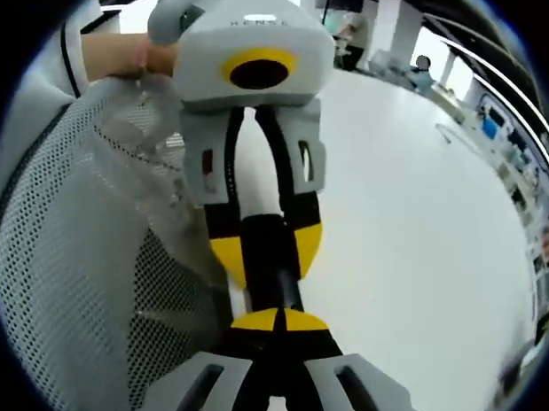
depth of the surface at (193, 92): 69 mm
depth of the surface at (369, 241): 166 mm
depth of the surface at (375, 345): 109 mm
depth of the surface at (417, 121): 381 mm
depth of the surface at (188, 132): 98 mm
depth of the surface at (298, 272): 138 mm
